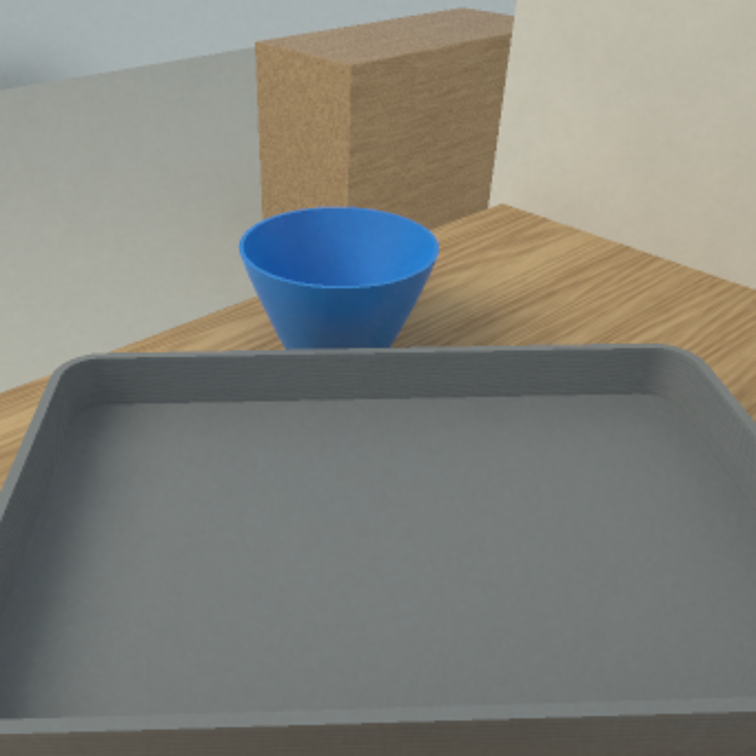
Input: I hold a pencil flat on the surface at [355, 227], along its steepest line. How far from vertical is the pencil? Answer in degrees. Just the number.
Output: 17
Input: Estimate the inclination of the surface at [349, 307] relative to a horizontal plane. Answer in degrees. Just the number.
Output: 72
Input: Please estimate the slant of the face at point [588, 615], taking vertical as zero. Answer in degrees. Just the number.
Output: 90
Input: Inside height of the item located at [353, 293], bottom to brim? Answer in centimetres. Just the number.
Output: 4.8
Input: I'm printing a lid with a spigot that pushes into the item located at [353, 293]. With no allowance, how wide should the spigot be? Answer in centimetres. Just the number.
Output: 9.4
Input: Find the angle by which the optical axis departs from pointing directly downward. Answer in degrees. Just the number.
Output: 58
